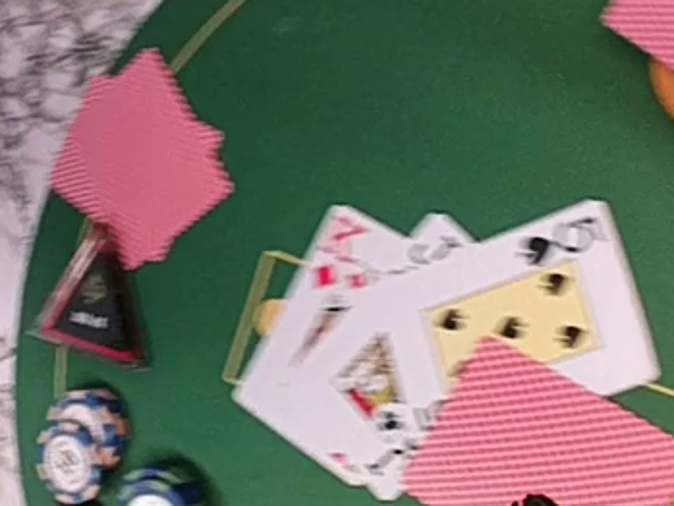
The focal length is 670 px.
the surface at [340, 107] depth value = 25.8 centimetres
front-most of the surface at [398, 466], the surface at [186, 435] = the surface at [398, 466]
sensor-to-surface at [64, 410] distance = 28.5 centimetres
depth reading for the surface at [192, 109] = 28.6 centimetres
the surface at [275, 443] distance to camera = 25.4 centimetres
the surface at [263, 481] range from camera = 25.5 centimetres
